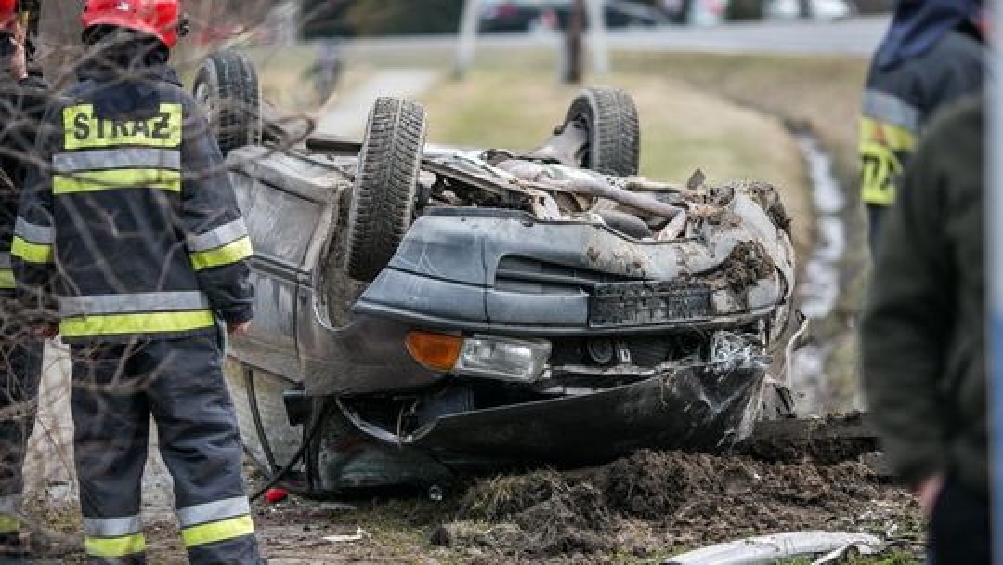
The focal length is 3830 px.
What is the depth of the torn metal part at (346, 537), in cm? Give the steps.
Endpoints: (324, 541), (365, 530)
Physical span ≈ 14.2 cm
Span in the image = √((365 − 324)² + (541 − 530)²) = 42 px
Distance from the camera = focal length × physical span / span in the image = 3830 × 14.2 / 42 = 1294.9 cm
